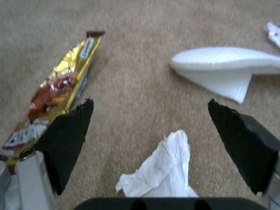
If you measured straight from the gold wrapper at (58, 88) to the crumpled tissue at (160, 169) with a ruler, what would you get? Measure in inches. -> 7 inches
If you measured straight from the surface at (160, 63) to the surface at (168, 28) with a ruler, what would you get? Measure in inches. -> 4 inches
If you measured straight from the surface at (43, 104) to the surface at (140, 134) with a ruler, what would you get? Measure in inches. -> 6 inches
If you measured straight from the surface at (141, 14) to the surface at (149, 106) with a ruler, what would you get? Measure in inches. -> 9 inches
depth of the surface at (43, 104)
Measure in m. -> 0.21 metres
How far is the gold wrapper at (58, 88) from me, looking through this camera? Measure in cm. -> 23 centimetres
